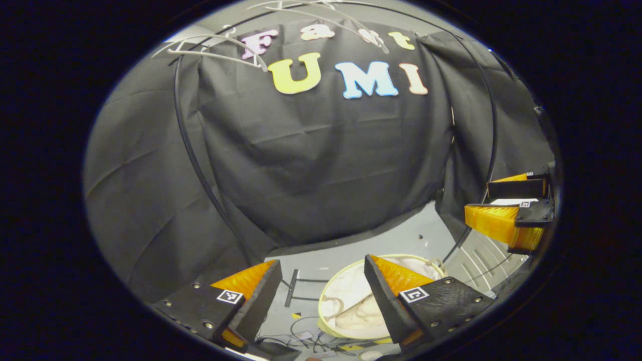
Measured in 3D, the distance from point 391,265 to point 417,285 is 35 millimeters.
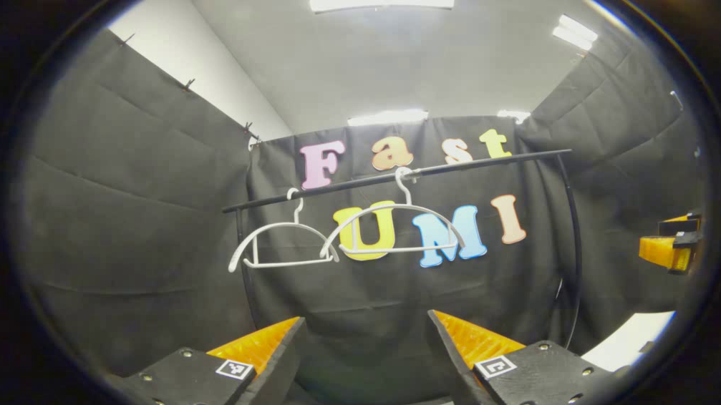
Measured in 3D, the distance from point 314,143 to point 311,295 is 980 millimeters.
